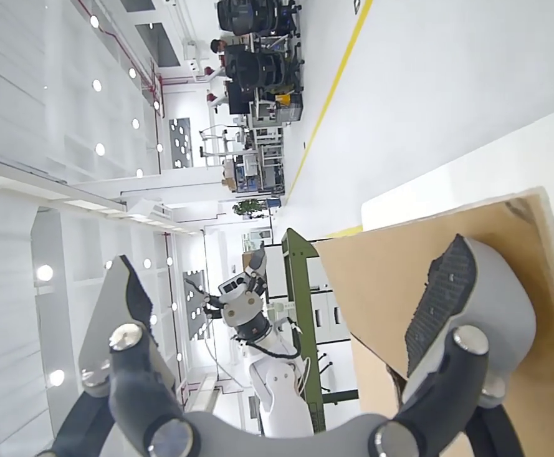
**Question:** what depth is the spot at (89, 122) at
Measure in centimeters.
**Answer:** 572.4

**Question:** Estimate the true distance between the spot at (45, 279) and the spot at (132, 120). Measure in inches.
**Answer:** 153.5

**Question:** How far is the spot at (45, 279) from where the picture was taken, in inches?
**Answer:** 192.5

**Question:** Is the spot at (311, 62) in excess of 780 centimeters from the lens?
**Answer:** No.

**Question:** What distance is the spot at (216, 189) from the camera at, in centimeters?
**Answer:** 654.0

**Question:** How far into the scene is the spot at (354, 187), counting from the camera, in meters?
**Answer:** 2.483

